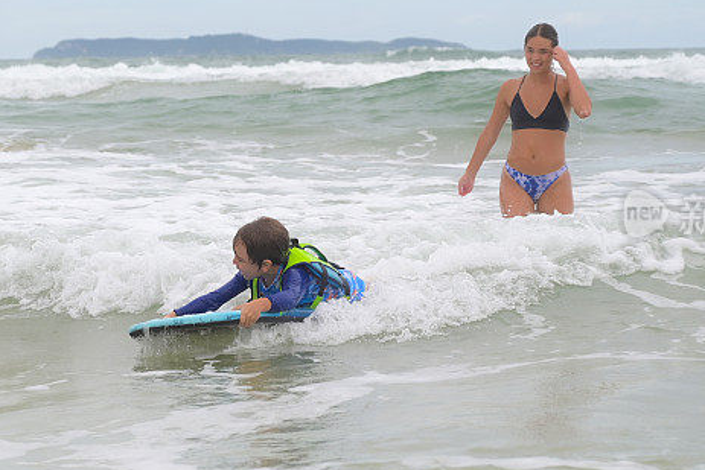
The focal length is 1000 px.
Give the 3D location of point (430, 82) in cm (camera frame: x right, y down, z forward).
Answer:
(160, -313, 2050)

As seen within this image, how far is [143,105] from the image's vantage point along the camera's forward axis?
1929 centimetres

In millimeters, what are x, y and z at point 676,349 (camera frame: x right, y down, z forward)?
(1661, 584, 5140)

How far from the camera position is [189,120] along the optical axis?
54.7ft

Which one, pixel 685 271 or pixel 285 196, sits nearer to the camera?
pixel 685 271

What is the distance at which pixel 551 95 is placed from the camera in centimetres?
672

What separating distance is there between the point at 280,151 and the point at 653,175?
16.5 ft

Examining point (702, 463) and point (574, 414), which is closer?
point (702, 463)

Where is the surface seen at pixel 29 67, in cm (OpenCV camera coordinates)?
(-1245, -646, 3845)

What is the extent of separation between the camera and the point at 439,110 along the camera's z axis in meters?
17.3

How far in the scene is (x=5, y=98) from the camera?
24.7 meters

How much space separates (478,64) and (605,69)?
5.83 meters

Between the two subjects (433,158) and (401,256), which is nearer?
(401,256)

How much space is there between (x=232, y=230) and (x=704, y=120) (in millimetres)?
10011

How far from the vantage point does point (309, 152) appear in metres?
13.4

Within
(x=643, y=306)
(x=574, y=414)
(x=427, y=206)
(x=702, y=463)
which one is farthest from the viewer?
(x=427, y=206)

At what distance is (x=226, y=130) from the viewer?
51.1ft

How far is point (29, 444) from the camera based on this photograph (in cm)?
391

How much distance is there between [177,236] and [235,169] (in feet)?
13.6

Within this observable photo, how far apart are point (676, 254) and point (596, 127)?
856cm

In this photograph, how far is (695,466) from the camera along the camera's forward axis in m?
3.36

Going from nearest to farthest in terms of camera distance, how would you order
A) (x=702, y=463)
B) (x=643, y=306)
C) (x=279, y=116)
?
1. (x=702, y=463)
2. (x=643, y=306)
3. (x=279, y=116)

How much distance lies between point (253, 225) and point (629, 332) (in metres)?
2.16
